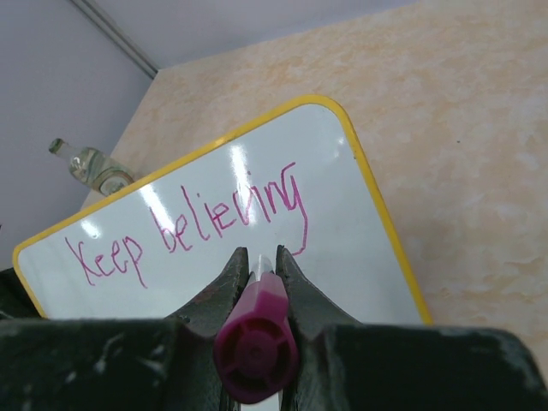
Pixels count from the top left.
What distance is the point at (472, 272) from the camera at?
about 31 cm
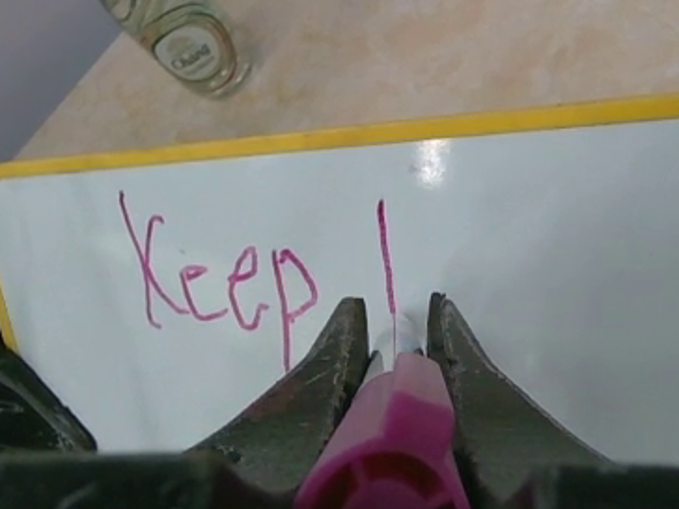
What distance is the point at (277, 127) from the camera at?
about 56 cm
